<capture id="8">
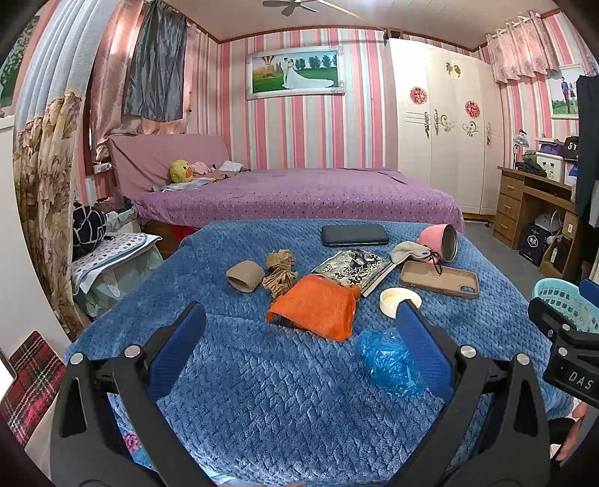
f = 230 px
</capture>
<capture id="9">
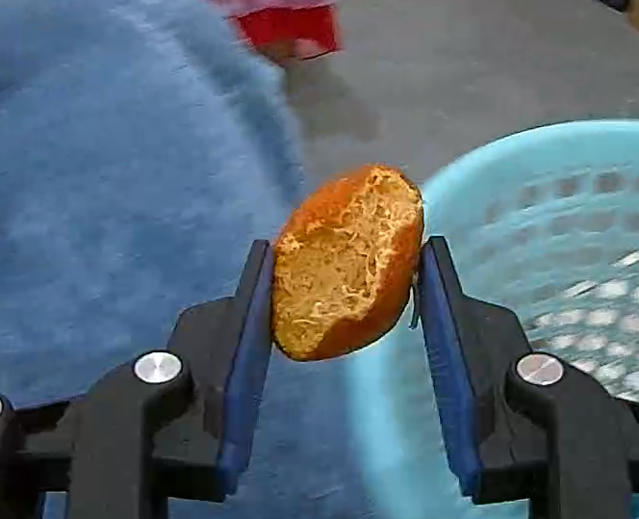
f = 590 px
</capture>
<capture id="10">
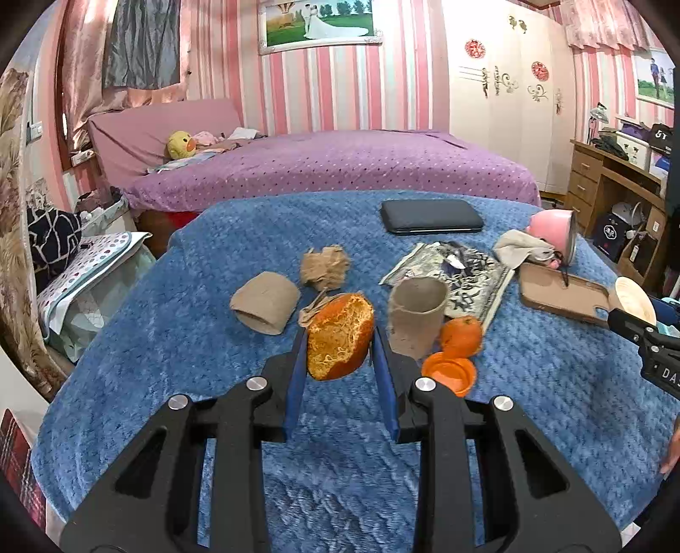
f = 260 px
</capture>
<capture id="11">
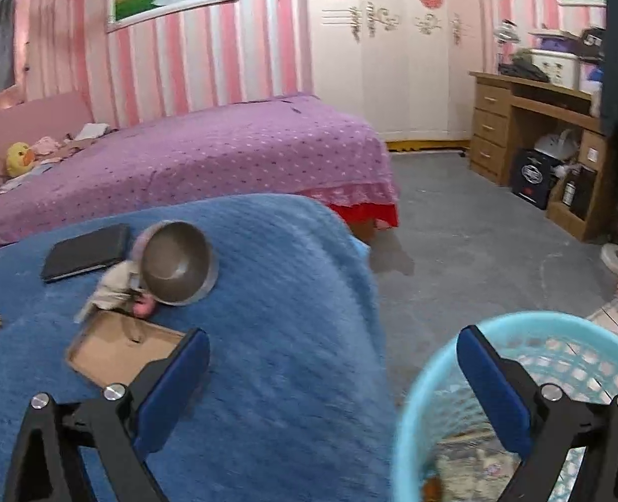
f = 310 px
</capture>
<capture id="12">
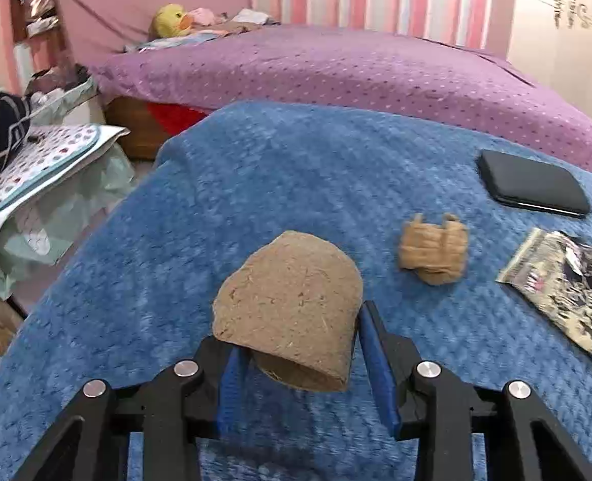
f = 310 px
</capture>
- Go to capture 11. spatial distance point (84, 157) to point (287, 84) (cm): 191
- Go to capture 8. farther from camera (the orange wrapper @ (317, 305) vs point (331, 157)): point (331, 157)
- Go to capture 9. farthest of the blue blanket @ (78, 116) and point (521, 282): point (521, 282)
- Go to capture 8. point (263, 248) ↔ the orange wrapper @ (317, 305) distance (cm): 27
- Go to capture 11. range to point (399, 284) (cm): 103
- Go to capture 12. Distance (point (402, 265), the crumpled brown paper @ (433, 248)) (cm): 3
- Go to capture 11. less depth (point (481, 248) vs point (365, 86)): point (481, 248)
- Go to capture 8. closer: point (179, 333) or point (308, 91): point (179, 333)
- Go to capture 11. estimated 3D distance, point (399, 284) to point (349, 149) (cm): 49
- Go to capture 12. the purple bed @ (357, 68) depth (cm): 83
